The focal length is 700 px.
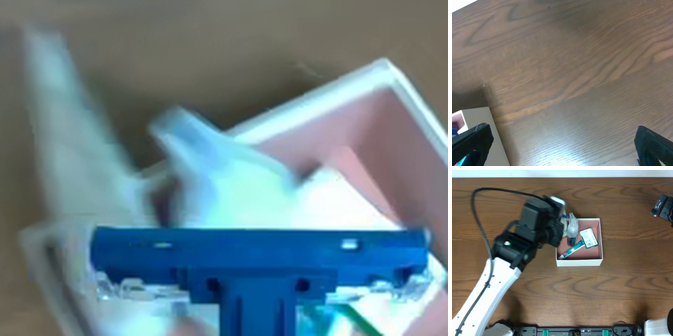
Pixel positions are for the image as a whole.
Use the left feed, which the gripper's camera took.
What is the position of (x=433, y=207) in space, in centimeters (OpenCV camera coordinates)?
(10.7, 2.1, 35.4)

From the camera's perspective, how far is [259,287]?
8.9 centimetres

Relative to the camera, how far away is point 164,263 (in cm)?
9.0

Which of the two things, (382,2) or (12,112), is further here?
(382,2)

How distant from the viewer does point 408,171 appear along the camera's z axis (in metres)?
0.365

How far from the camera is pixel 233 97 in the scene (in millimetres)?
435

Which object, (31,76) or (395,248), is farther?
(31,76)

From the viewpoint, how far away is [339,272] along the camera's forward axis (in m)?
0.090

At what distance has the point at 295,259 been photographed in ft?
0.296

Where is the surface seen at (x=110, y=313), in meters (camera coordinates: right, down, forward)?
(-0.047, 0.061, 0.289)

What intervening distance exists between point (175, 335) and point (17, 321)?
0.084 meters

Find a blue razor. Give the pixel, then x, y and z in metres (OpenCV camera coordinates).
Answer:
[257, 266], at (0.004, 0.013, 0.089)

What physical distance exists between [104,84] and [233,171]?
0.732ft

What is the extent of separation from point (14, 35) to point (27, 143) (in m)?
0.076

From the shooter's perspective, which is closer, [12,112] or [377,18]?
[12,112]

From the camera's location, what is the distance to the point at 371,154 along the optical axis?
39.5 cm

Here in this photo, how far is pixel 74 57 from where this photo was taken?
442 millimetres

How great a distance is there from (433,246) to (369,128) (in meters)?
0.073
